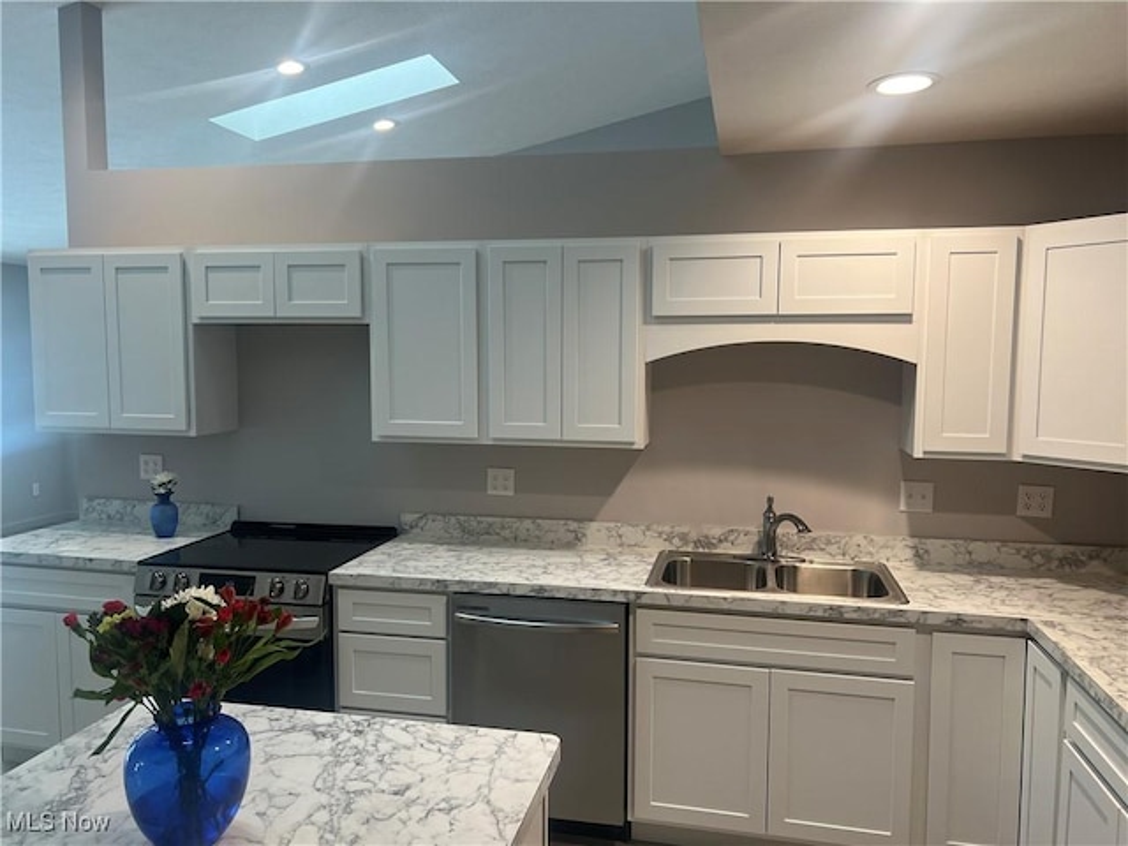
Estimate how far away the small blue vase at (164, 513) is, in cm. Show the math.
Edge pixels: (164, 493), (164, 538)
Physical size ~ 18.9 cm
Size in pixels = 538 - 493 = 45 px
Focal length ~ 770 px
Depth = focal length * physical size / size in pixels = 770 * 18.9 / 45 = 323.4 cm
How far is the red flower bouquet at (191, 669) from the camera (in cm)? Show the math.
Edge pixels: (72, 695), (294, 617)
Physical size ~ 32.7 cm
Size in pixels = sqrt((294 - 72)**2 + (695 - 617)**2) = 235 px
Depth = focal length * physical size / size in pixels = 770 * 32.7 / 235 = 107.1 cm
